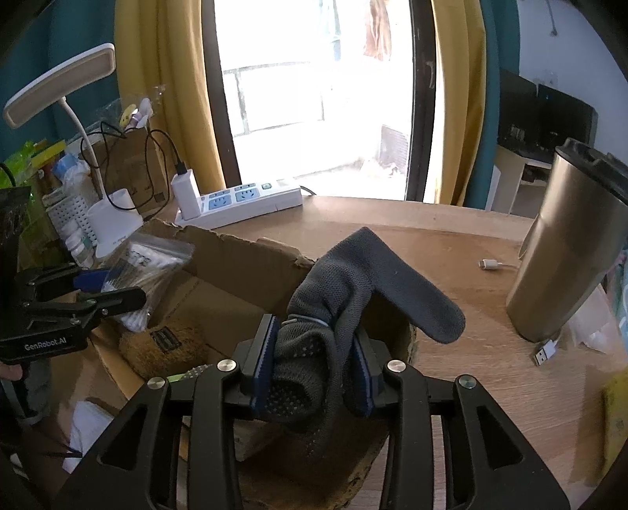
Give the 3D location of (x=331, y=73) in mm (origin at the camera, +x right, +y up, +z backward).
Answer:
(128, 1091, -1136)

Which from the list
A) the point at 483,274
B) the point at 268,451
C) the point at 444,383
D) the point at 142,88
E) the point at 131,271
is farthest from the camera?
the point at 142,88

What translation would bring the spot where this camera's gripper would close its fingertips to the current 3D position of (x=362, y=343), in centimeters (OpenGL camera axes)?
(1.9, 0.2, 4.0)

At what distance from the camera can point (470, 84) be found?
1.662 ft

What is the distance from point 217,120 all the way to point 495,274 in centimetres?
72.3

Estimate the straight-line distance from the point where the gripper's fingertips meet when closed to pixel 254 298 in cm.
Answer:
8.9

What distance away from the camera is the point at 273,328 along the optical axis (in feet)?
0.328

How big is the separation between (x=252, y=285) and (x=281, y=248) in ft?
0.173

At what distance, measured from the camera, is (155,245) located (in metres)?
0.184

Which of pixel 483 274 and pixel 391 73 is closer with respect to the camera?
pixel 483 274

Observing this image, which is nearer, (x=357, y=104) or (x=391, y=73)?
(x=391, y=73)

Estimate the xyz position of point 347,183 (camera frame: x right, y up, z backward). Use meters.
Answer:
(0.297, 0.585, -1.866)

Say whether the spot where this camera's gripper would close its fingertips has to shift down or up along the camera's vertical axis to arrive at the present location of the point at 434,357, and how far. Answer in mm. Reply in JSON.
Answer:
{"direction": "down", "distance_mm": 41}

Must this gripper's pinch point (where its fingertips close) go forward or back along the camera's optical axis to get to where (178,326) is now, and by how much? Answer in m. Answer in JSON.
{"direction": "forward", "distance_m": 0.038}

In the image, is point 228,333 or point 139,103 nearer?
point 228,333

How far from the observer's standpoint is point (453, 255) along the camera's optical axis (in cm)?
23.9

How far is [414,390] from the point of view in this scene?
0.199ft

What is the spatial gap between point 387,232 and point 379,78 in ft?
4.430

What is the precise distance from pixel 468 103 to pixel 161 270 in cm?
90.9

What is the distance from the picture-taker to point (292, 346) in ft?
0.297

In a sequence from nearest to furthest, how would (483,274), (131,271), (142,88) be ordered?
1. (131,271)
2. (483,274)
3. (142,88)

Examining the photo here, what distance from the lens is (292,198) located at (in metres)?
0.342

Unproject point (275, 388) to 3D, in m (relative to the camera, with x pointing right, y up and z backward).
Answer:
(-0.014, -0.052, -0.086)

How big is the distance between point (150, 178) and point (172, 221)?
115 millimetres

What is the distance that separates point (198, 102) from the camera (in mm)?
379

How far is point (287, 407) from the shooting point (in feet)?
0.270

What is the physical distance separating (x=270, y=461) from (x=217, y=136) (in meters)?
0.727
